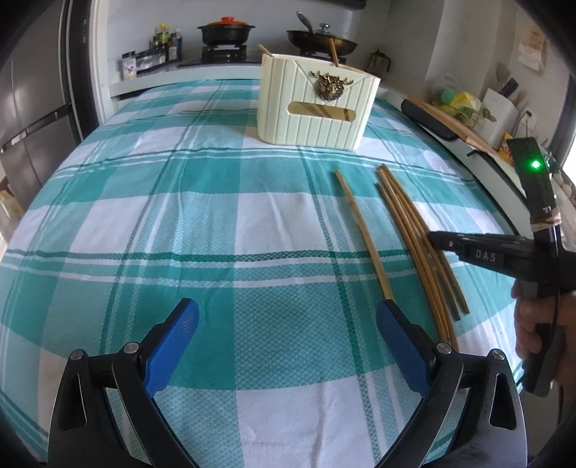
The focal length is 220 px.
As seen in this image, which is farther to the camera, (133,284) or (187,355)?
(133,284)

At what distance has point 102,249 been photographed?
150mm

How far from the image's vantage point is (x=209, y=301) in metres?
0.142

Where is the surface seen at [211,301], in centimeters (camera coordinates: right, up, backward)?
(-5.1, -4.3, -14.2)

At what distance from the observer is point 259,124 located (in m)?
0.292

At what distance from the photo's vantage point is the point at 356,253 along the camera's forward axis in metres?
0.187

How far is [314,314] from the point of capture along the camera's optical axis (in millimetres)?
146

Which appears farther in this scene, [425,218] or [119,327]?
[425,218]

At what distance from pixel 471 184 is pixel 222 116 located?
531 mm

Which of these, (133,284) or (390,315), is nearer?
(390,315)

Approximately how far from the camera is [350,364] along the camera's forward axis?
0.410 ft

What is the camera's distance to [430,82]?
0.652m

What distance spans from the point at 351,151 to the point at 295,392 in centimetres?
32.6

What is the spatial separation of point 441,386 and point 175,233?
0.655ft

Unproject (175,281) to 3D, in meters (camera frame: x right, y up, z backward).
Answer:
(-0.081, -0.032, -0.147)

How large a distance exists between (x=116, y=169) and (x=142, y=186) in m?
0.077

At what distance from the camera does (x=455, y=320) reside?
0.150 m
